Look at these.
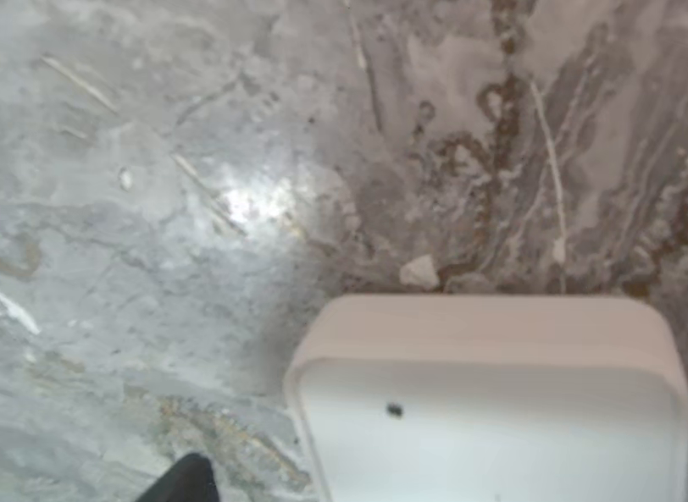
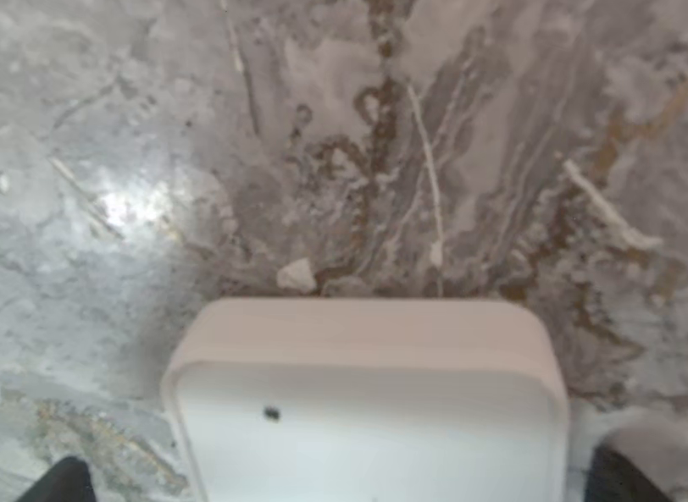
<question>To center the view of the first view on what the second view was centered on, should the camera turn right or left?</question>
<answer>Right.</answer>
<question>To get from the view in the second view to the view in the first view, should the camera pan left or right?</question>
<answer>Left.</answer>
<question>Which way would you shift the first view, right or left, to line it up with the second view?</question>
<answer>Left.</answer>
